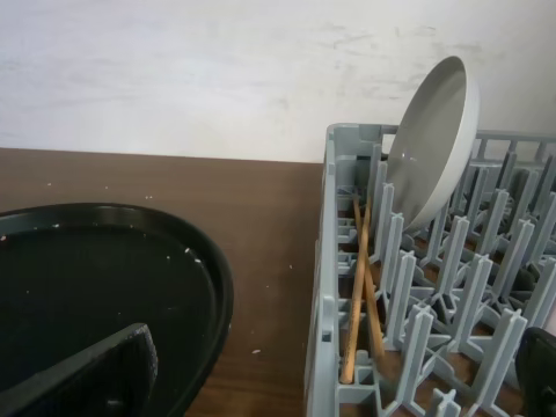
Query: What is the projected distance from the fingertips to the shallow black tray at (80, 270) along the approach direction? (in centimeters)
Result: 23 centimeters
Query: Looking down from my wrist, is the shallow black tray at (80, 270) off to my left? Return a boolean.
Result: True
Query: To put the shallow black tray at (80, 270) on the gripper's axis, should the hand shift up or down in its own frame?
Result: Down
